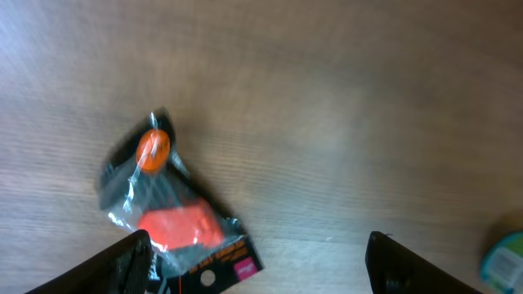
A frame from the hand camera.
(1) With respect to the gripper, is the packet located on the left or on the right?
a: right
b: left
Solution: b: left
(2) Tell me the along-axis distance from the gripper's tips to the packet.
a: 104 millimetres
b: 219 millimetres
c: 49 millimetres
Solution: c: 49 millimetres
